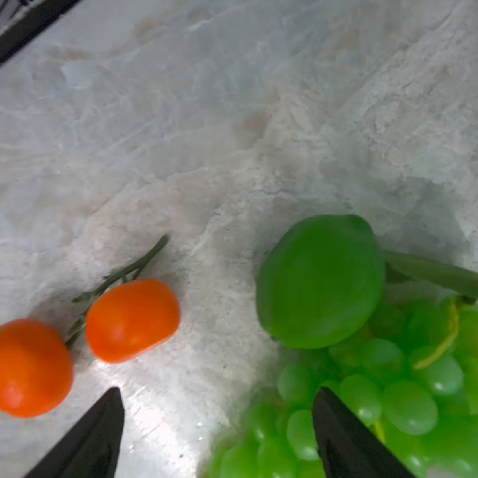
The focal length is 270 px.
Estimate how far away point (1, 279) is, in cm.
14.4
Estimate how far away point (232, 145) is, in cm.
15.0
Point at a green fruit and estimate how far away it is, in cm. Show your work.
Location: (410, 410)
Edge pixels: (394, 424), (425, 390)
Size in the image = √((425 - 394)² + (424 - 390)²) = 46 px
Real size ≈ 1.7 cm
Depth = focal length × real size / size in the image = 270 × 1.7 / 46 = 10.0 cm
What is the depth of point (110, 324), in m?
0.112
